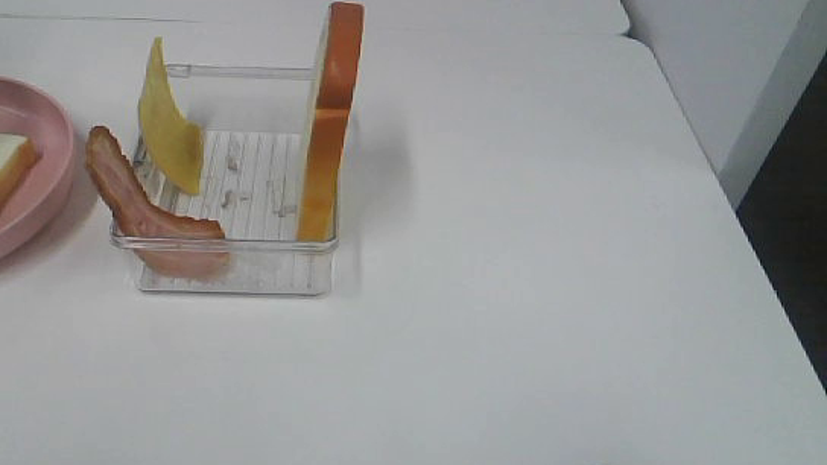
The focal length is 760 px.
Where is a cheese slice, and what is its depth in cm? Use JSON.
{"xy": [338, 52], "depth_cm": 42.1}
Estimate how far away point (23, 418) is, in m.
0.410
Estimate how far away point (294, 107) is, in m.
0.568
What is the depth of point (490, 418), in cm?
41.6
